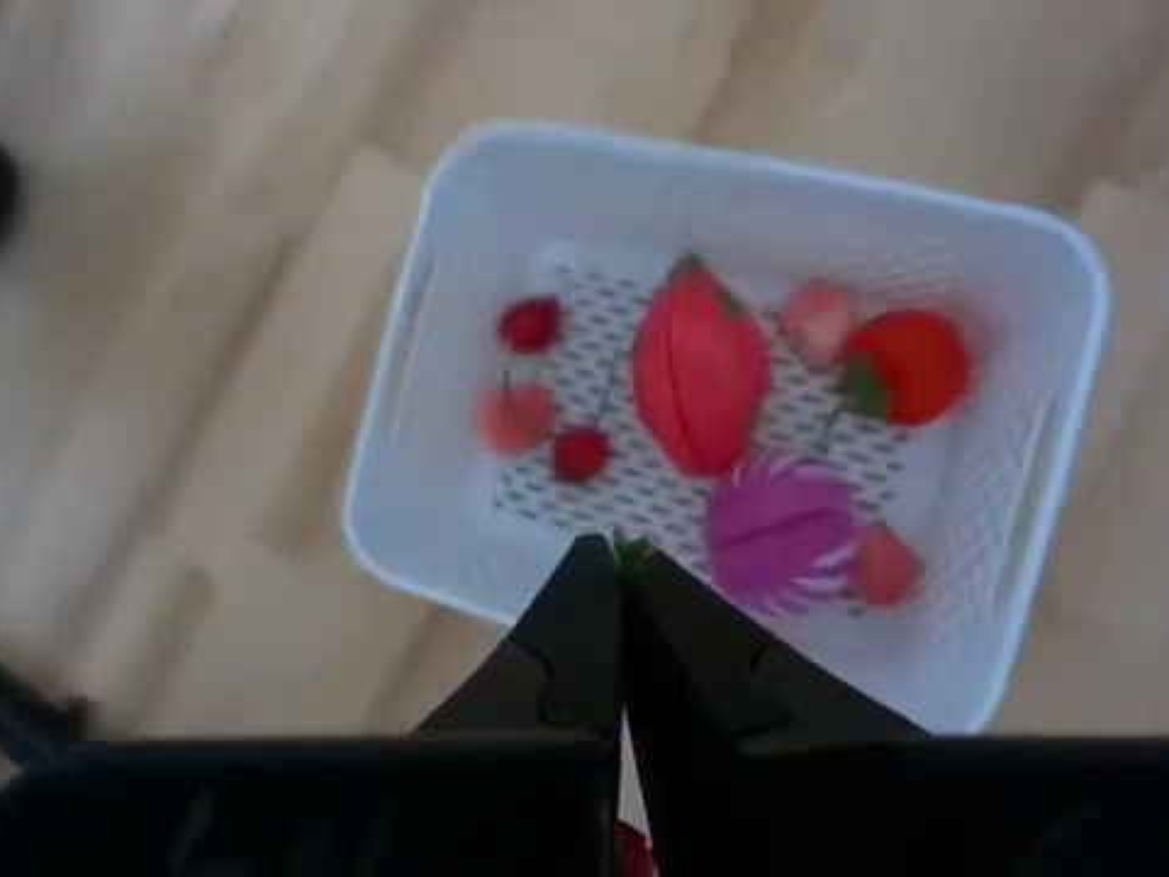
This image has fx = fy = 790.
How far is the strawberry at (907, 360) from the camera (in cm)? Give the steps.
Real size: about 3.8 cm
Opposite edges: (907, 310), (907, 425)
Size in the image = 425 - 310 = 115 px
Depth = focal length * real size / size in the image = 790 * 3.8 / 115 = 26.1 cm
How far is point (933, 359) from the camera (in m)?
0.254
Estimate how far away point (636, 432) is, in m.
0.312
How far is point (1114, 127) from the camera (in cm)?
27.5
